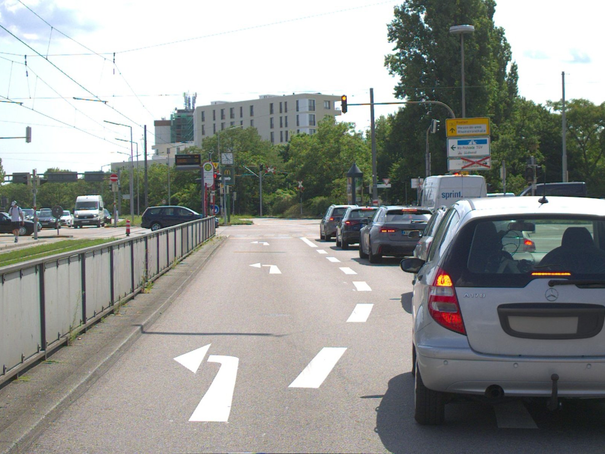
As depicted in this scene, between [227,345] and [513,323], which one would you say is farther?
[227,345]

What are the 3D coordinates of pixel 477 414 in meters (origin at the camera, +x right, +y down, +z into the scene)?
(1.15, 1.22, 8.55)

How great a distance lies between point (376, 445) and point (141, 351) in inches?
212

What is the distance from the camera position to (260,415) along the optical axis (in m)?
9.47

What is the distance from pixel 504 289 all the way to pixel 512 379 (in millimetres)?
560

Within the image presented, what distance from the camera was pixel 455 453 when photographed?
8.17m

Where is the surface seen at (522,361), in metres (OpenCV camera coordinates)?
(1.38, 0.83, 8.15)

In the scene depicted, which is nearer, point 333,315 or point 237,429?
point 237,429

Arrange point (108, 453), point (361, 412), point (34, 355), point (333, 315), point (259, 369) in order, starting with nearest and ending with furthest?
point (108, 453) → point (361, 412) → point (34, 355) → point (259, 369) → point (333, 315)

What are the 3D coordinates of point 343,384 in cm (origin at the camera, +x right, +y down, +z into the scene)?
(36, 136, 1129)

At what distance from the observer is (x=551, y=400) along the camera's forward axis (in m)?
8.09

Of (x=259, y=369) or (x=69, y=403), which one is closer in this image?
(x=69, y=403)

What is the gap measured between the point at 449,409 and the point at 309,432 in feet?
3.30

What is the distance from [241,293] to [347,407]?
483 inches

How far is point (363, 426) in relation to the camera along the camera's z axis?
354 inches

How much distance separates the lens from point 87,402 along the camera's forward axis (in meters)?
9.96

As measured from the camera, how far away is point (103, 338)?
13.8 metres

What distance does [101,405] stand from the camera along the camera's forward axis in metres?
9.78

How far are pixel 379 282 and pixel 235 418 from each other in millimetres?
15852

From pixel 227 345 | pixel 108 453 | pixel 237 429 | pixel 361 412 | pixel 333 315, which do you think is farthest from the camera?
pixel 333 315

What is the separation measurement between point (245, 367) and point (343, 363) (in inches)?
40.1

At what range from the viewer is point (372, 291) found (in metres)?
22.6

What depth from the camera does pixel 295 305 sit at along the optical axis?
64.2 ft
